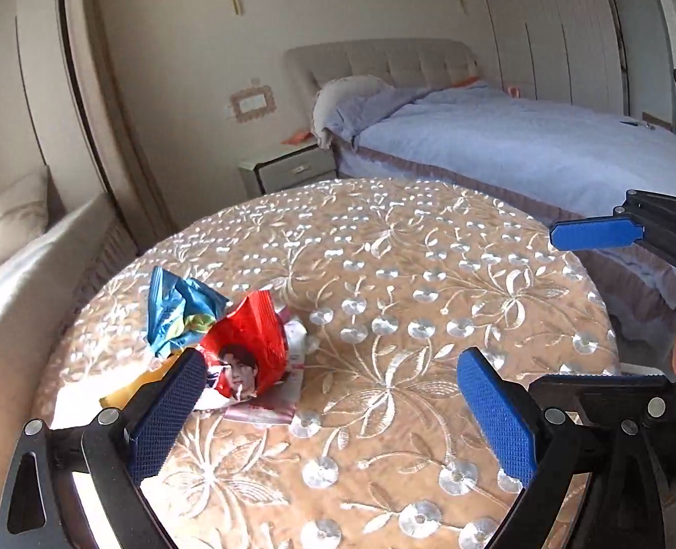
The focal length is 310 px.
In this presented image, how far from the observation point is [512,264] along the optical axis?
0.303 m

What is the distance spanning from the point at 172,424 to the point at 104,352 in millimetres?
358

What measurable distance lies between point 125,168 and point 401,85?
1.913 m

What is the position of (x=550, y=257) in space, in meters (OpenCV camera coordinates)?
(0.241, -0.018, 0.292)

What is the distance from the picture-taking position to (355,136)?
4.914 ft

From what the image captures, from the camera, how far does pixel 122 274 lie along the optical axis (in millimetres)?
504

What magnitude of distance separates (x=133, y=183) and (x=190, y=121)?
2.040ft

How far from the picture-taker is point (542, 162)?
0.740 meters

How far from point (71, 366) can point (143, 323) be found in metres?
0.139

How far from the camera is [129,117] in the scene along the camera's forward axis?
128.3 cm

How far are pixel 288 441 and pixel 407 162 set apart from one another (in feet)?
4.091

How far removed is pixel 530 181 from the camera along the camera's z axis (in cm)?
78.6

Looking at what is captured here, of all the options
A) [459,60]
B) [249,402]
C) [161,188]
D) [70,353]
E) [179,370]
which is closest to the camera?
[179,370]

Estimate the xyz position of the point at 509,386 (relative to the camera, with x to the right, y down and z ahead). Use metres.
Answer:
(0.053, 0.035, 0.081)

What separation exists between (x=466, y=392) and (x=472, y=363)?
0.011 m

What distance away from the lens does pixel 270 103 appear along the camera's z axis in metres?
1.714

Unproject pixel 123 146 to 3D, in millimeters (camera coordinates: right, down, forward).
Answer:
(-986, -589, 1090)

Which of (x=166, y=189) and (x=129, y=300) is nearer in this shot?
(x=129, y=300)

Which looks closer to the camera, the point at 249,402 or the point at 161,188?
the point at 249,402

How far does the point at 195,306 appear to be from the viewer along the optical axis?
262 millimetres

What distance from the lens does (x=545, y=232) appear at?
13.10 inches

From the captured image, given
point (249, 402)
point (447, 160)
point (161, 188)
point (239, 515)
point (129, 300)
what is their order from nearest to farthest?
point (239, 515) → point (249, 402) → point (129, 300) → point (447, 160) → point (161, 188)

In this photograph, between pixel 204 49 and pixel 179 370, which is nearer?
pixel 179 370
